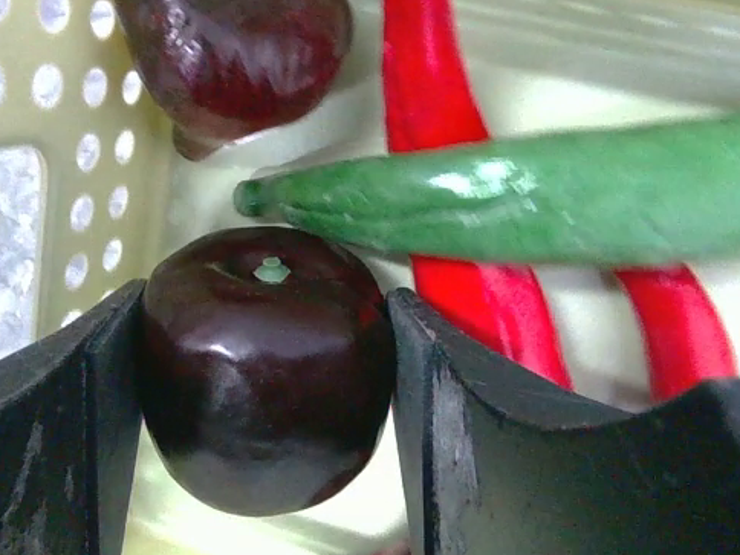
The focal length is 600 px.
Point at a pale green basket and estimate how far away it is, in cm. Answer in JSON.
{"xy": [26, 61], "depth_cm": 11.0}
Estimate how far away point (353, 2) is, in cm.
14.8
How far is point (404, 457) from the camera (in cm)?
13.0
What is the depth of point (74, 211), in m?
0.136
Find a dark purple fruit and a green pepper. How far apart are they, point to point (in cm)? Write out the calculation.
Dark purple fruit: pixel (263, 375), depth ≈ 11.3 cm
Green pepper: pixel (531, 191), depth ≈ 11.4 cm
Gap across the image ≈ 6.2 cm
Depth gap = 11.4 − 11.3 = 0.1 cm
Straight-line distance = √(gap across the image² + depth gap²) = √(6.2² + 0.1²) = 6.2 cm
